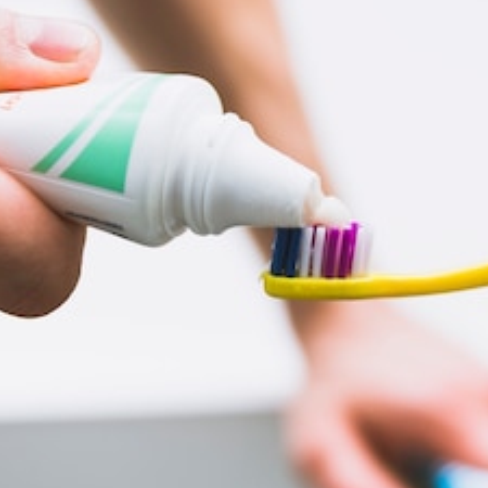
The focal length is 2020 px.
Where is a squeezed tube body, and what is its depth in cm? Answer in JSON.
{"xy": [142, 157], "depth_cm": 42.1}
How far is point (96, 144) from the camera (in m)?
0.425
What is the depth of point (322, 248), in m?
0.449
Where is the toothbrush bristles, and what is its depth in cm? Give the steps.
Pixel: (322, 252)
Edges: (272, 254), (369, 248)
Size in the image = √((369 - 272)² + (254 - 248)²) = 97 px
Real size ≈ 2.2 cm
Distance from the camera = focal length × real size / size in the image = 2020 × 2.2 / 97 = 45.8 cm
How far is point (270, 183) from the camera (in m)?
0.428
